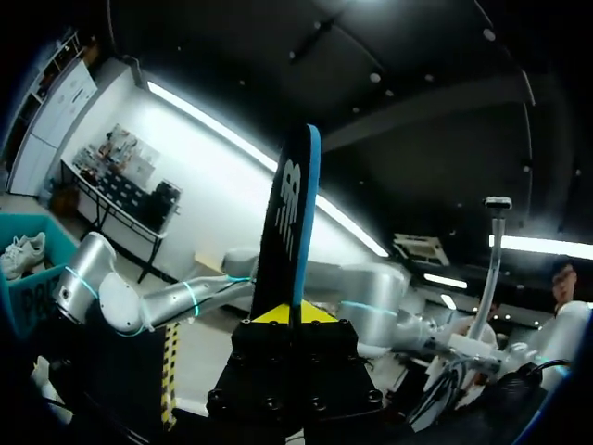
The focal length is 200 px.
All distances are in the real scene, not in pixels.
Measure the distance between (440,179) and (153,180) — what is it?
4272 mm

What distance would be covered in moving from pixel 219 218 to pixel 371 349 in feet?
9.478

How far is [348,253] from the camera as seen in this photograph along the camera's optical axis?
4104mm

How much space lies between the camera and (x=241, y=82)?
95.75 inches

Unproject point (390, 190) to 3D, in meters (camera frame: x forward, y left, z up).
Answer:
(3.180, -1.661, 0.672)

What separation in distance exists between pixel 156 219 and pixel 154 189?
0.556 m

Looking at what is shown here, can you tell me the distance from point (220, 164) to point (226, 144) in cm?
37.3

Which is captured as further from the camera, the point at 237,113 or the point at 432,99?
the point at 237,113

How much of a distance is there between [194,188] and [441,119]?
136.42 inches

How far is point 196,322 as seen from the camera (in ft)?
6.731

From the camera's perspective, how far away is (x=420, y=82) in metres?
1.189

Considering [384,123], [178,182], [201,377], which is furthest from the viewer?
[178,182]

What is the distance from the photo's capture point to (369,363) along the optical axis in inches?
117.33

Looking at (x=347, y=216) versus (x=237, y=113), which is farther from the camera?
(x=347, y=216)

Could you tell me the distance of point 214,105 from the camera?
2.455 meters

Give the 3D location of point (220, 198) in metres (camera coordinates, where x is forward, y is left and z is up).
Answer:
(2.841, 1.184, 0.451)

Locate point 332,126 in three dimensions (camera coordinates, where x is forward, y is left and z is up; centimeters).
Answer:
(242.4, -47.8, 140.7)

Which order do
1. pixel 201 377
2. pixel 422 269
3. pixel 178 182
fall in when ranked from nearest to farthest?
1. pixel 201 377
2. pixel 178 182
3. pixel 422 269

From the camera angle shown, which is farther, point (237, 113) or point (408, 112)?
point (237, 113)

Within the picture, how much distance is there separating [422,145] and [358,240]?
2612 mm

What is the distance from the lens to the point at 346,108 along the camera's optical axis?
7.153 feet

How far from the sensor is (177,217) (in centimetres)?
250.2

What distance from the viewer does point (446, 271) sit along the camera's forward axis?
3.296 meters
